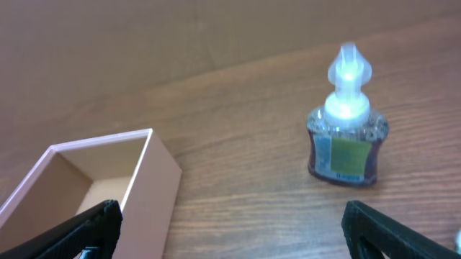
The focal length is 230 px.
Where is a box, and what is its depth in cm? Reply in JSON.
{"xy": [119, 166], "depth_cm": 40.0}
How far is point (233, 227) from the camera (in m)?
0.30
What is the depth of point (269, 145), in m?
0.38
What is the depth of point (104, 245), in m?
0.09
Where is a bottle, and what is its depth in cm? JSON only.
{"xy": [348, 128], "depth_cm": 23.4}
